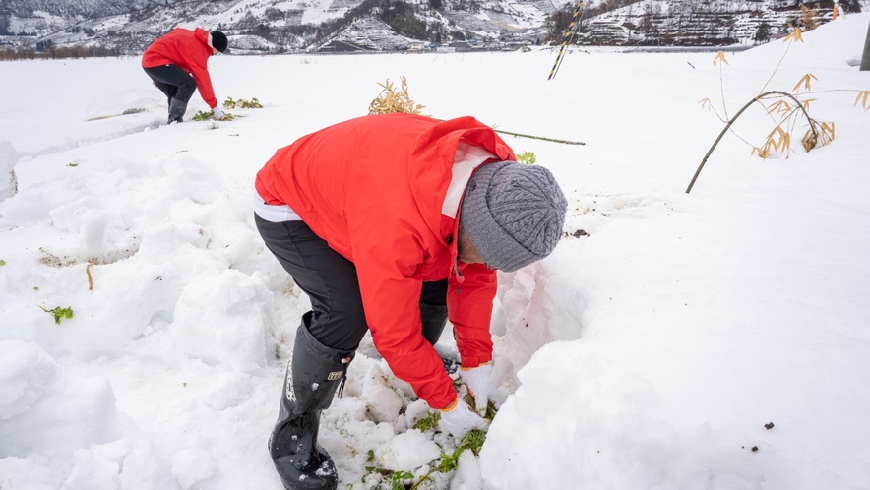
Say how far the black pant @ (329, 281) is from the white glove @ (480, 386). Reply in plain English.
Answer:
Measured point to point, the black pant @ (329, 281) and the white glove @ (480, 386) are 0.54 m apart.
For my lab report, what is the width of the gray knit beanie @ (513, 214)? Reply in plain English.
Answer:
From the image, the width of the gray knit beanie @ (513, 214) is estimated at 0.22 m.
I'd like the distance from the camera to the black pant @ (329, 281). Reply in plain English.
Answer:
The z-distance from the camera to the black pant @ (329, 281) is 1.27 m.
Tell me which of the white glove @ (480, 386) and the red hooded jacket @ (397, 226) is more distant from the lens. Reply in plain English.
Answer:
Ranking the white glove @ (480, 386) and the red hooded jacket @ (397, 226) by depth, the farther comes out as the white glove.
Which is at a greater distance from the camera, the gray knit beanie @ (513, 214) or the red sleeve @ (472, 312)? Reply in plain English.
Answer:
Between the gray knit beanie @ (513, 214) and the red sleeve @ (472, 312), the greater distance from the camera belongs to the red sleeve.
